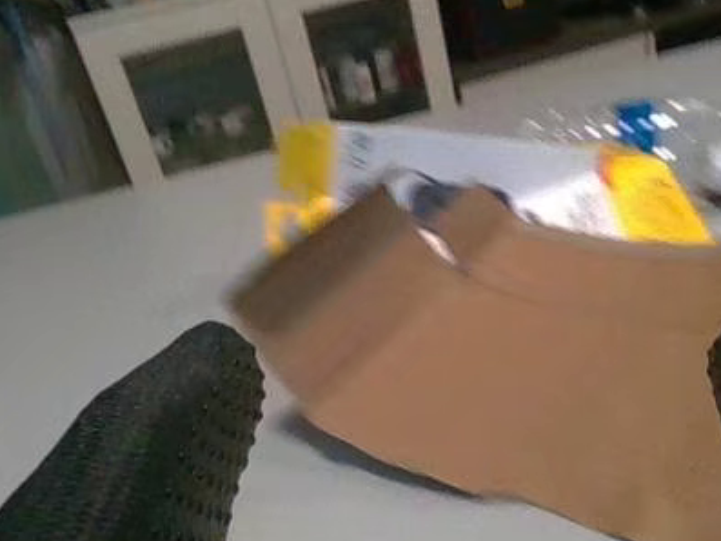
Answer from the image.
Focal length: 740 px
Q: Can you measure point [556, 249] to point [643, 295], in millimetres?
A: 53 millimetres
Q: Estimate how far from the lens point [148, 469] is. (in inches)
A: 2.7 inches
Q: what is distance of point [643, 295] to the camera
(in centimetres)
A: 28.5 centimetres
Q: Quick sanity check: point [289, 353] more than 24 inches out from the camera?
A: no
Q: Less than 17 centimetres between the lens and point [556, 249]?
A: no
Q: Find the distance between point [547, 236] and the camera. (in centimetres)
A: 33.8 centimetres
